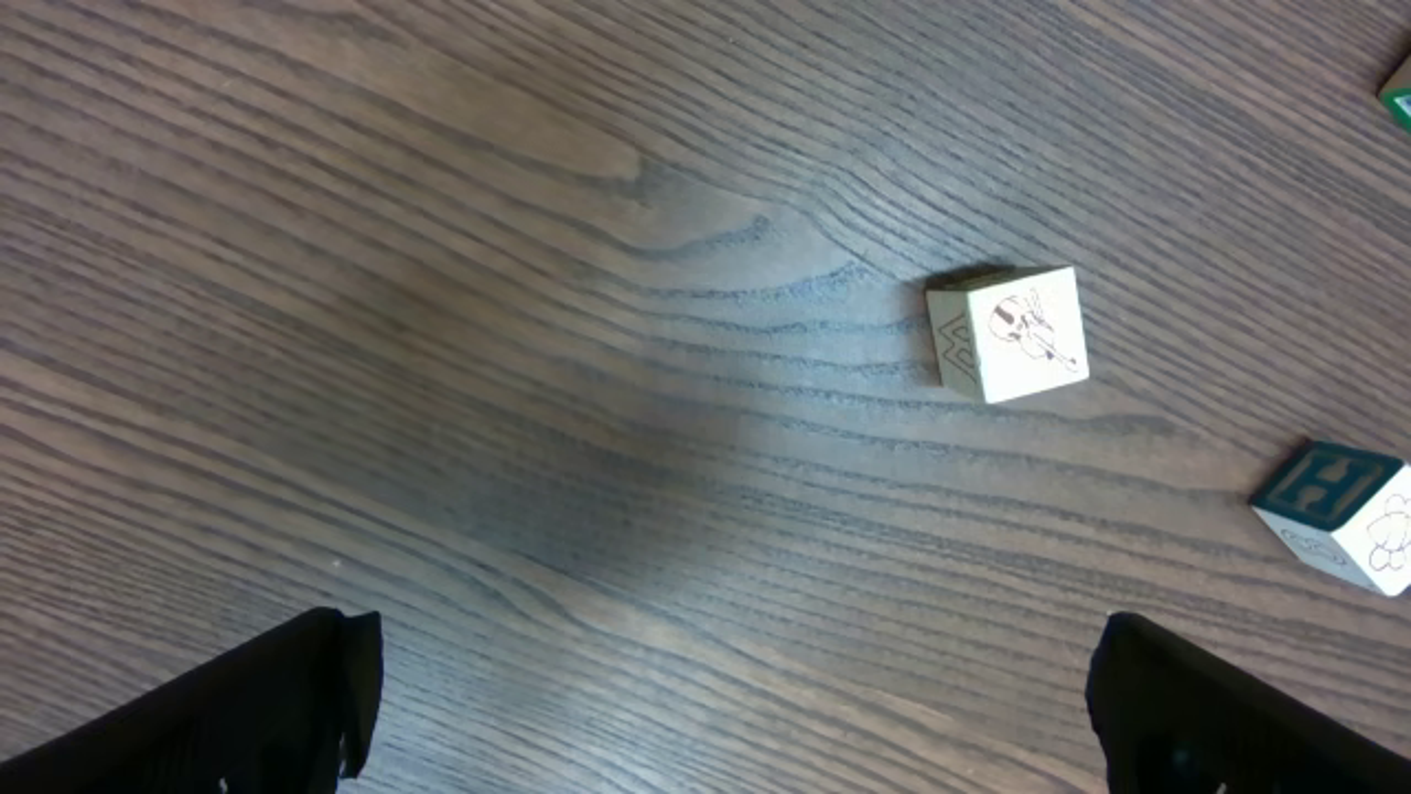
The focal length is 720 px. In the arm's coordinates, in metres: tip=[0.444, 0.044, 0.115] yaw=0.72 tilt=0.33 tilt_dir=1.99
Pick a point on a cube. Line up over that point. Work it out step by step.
Cube: pixel (1006, 318)
Where the gripper would land: (663, 455)
Error right in the image ≈ 0.088 m
Error up in the image ≈ 0.043 m
Image right, in the arm's axes = (cos(yaw), sin(yaw)) = (cos(0.72), sin(0.72)) = (0.752, 0.659)
Image up, in the arm's axes = (-sin(yaw), cos(yaw)) = (-0.659, 0.752)
Move = error right · image right + error up · image up = 0.088 · (0.752, 0.659) + 0.043 · (-0.659, 0.752) = (0.038, 0.090) m
New position = tip + move = (0.444, 0.044) + (0.038, 0.090) = (0.482, 0.134) m
Distance to move = √(0.038² + 0.090²) = 0.098 m
Lined up already (within 0.02 m)? 0.098 ≥ 0.02, so no
